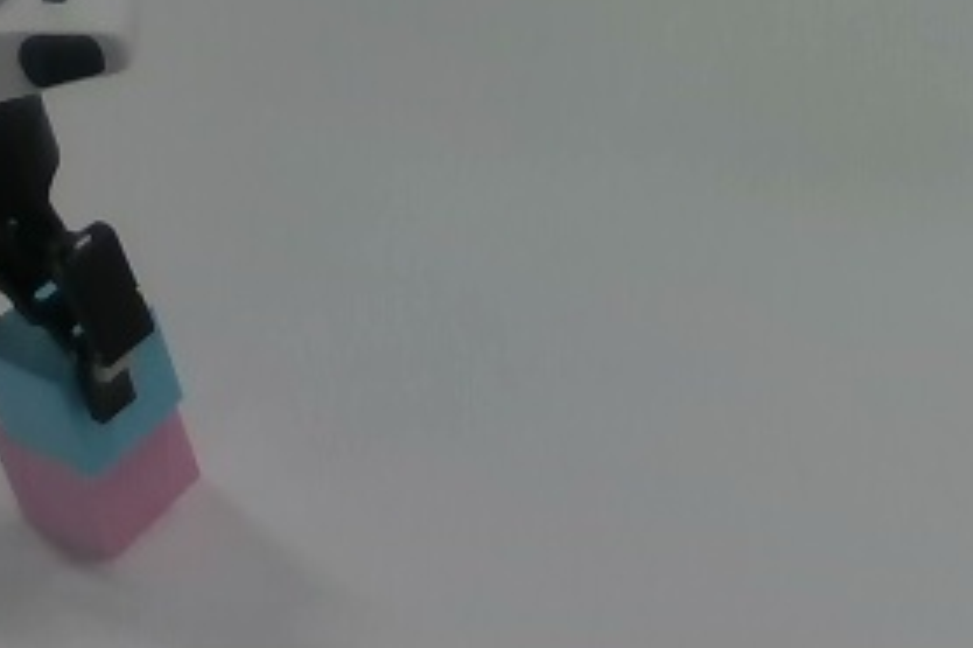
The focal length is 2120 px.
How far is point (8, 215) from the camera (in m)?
0.90
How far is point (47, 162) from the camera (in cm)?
91.6
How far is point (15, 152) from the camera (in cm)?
89.5
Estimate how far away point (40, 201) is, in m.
0.91
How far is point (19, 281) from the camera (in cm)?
92.2
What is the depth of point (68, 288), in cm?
90.1
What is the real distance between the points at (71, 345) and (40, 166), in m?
0.08
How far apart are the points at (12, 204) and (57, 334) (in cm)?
6.7
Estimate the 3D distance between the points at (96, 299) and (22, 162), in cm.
6.6
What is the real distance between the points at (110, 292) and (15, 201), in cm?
5.6
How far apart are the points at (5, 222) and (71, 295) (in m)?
0.04
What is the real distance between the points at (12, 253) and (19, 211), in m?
0.02
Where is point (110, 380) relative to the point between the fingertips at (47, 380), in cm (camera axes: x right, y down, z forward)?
4.0, -0.7, -4.6
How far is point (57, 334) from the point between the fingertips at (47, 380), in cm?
6.8
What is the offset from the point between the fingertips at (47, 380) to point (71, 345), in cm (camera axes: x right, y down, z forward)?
2.7, -2.5, -6.1
